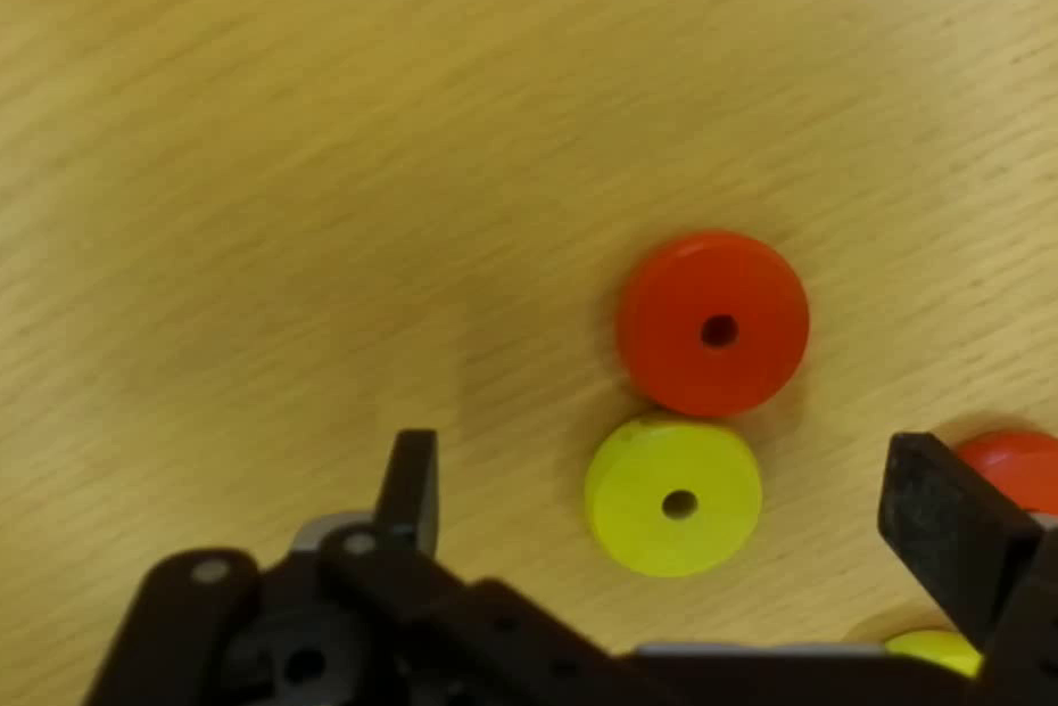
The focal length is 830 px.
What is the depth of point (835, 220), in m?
0.163
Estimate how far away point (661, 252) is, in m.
0.156
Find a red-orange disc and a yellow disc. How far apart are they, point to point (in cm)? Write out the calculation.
Red-orange disc: pixel (715, 375), depth ≈ 16.2 cm
Yellow disc: pixel (672, 547), depth ≈ 17.6 cm
Difference across the image ≈ 3.7 cm
Depth difference = 17.6 − 16.2 = 1.4 cm
Total distance = √(difference across the image² + depth difference²) = √(3.7² + 1.4²) = 4.0 cm
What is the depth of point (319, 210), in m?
0.157
